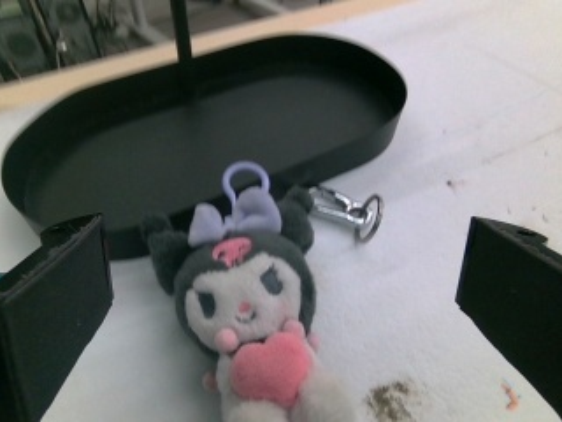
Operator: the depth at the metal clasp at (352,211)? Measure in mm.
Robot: 250
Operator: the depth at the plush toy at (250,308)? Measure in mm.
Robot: 155
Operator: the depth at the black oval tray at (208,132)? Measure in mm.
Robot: 298
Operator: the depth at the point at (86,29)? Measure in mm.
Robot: 1391
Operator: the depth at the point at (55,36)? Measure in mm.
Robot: 1331
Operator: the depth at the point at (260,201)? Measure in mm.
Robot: 188
